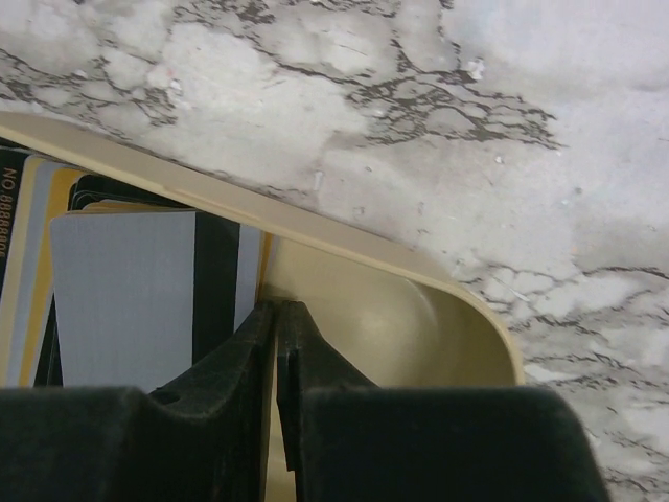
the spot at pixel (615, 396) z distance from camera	0.180 m
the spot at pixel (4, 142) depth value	0.112 m
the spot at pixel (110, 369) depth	0.123 m
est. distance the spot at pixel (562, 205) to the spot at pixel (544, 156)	0.018 m
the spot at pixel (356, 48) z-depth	0.138 m
